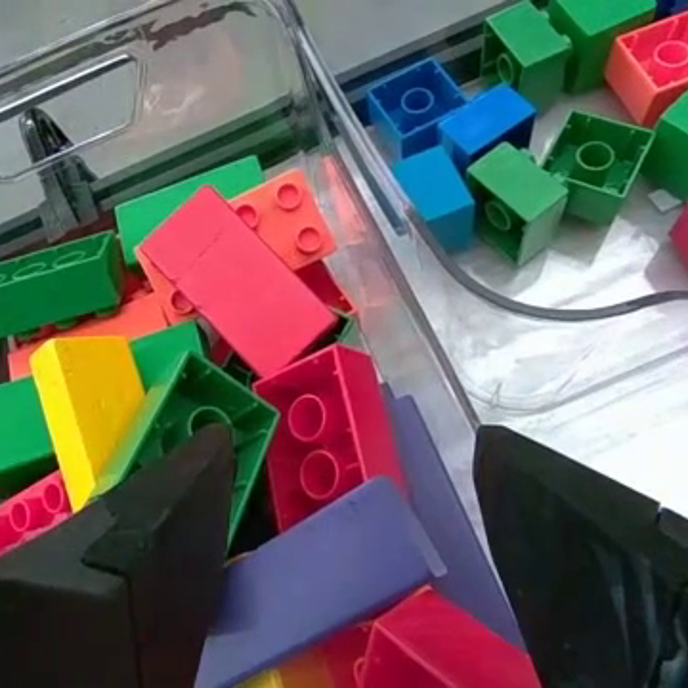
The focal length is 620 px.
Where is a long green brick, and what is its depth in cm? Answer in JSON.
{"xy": [232, 178], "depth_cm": 24.1}
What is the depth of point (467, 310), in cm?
24.4
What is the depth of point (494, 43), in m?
0.259
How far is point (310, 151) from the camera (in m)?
0.284
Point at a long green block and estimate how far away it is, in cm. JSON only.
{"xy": [54, 285], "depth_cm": 22.3}
